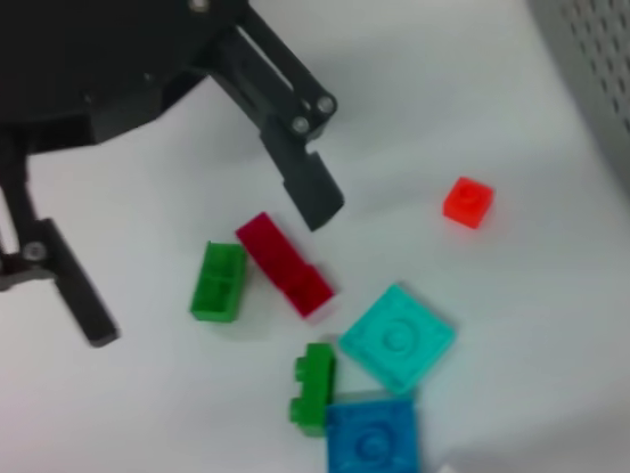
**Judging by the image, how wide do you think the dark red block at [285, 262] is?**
~0.6 inches.

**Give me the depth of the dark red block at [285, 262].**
~11.2 inches.

